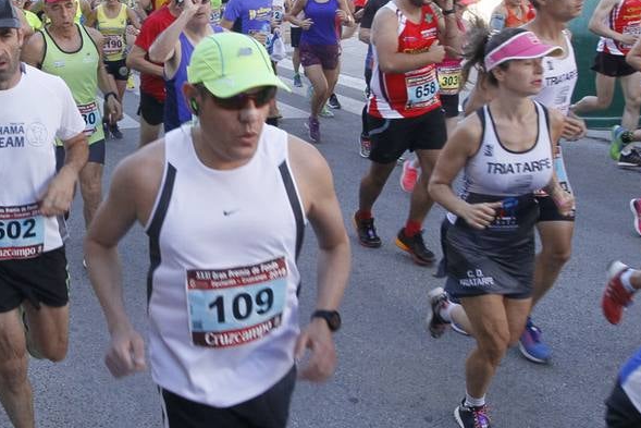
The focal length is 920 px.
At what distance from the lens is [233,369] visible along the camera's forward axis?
102 inches

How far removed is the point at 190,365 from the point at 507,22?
6.31 m

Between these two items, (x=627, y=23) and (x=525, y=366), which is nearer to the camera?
(x=525, y=366)

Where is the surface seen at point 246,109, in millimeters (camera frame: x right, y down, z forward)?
(-197, -275, 2411)

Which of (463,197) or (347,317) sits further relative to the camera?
(347,317)

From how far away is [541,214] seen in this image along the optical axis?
4.57 m

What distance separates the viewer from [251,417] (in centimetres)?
261

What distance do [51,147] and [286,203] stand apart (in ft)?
4.82

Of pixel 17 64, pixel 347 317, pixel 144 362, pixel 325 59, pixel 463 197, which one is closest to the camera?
pixel 144 362

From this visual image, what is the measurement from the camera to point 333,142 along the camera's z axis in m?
9.98

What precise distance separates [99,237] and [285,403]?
0.75 metres

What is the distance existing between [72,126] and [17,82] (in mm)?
346

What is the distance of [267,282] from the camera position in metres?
2.62

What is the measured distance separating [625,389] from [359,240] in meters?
4.17

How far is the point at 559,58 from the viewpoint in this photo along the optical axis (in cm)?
566

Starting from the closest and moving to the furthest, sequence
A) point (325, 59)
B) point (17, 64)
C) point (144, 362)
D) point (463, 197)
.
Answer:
point (144, 362) < point (17, 64) < point (463, 197) < point (325, 59)

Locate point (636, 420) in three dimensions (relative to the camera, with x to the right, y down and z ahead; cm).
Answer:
(83, 55, 264)

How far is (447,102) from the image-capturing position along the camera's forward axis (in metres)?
7.70

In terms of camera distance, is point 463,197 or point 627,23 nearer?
point 463,197

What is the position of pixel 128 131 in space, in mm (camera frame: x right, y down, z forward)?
(-2294, -991, 10778)

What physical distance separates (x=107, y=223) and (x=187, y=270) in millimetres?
366

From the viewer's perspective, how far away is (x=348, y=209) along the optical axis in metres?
7.52

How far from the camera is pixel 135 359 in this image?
2.61m
